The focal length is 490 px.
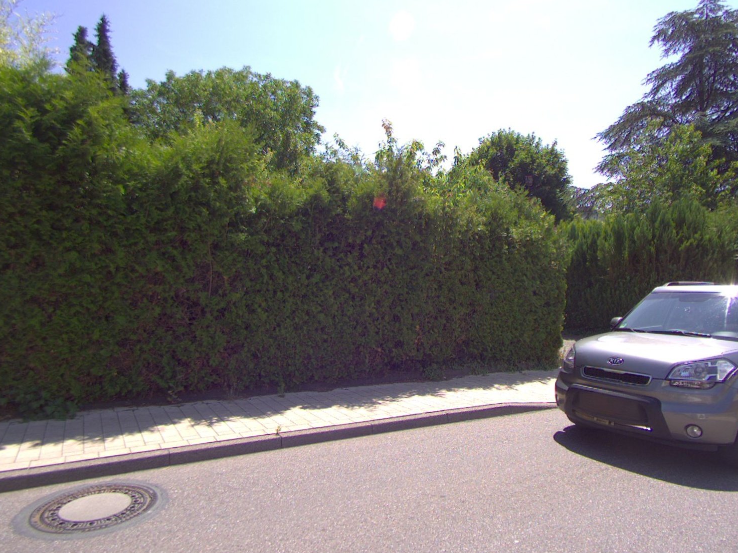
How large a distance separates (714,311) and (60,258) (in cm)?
775

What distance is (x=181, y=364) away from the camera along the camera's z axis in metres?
5.89

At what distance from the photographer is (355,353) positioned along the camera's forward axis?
7.15 meters

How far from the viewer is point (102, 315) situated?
5455mm

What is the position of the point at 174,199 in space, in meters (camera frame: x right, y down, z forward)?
(-2.31, -0.88, 5.84)

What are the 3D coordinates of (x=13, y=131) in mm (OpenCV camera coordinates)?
(-3512, -1373, 4847)

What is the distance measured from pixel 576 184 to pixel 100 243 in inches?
1131

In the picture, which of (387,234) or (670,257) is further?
(670,257)

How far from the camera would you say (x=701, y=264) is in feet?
40.5

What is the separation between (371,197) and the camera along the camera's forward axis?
711 centimetres

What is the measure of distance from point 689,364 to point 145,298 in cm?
577

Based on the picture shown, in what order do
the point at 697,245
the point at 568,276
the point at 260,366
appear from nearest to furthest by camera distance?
the point at 260,366
the point at 697,245
the point at 568,276

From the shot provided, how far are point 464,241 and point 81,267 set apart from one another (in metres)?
5.50

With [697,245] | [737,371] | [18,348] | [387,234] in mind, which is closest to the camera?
[737,371]

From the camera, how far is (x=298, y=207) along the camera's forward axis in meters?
6.59

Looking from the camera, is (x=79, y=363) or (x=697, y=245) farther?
(x=697, y=245)

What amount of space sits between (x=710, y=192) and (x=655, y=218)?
974 centimetres

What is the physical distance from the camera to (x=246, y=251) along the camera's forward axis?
6260 mm

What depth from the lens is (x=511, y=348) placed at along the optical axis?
875 centimetres

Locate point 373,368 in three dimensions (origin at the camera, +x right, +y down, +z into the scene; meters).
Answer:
(0.07, 1.33, 7.38)

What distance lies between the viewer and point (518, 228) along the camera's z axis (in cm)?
856

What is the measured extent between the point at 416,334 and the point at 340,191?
2.42m

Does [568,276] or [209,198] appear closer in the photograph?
[209,198]
